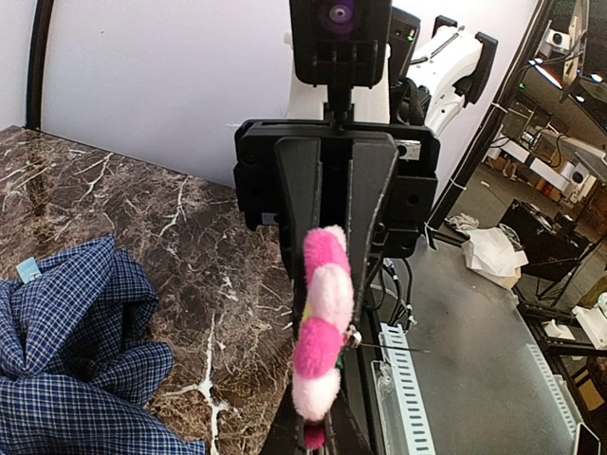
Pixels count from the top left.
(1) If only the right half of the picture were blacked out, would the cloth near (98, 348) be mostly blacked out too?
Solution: no
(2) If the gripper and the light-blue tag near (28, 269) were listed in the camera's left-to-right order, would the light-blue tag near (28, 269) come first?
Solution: yes
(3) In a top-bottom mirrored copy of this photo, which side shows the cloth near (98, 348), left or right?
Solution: left
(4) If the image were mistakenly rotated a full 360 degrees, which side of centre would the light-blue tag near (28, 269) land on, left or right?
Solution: left
